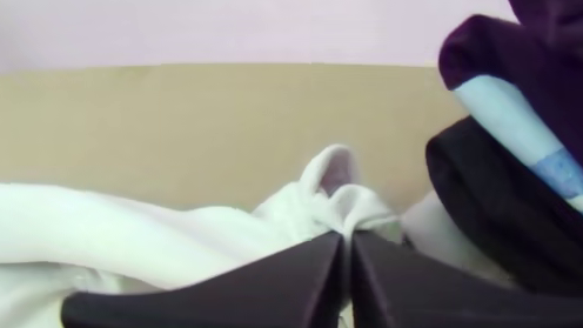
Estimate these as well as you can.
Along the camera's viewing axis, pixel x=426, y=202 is 6.1 inches out.
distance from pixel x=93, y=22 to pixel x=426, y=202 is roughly 20.1 inches
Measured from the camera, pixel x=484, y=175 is 5.1 inches away.
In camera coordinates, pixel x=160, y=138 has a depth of 11.8 inches.
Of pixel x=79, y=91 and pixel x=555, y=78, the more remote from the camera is pixel x=79, y=91.
